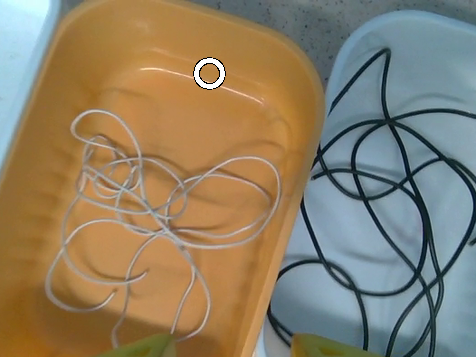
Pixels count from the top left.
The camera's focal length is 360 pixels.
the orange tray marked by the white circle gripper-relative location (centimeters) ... left: 1.6; up: 5.5; forward: 20.2
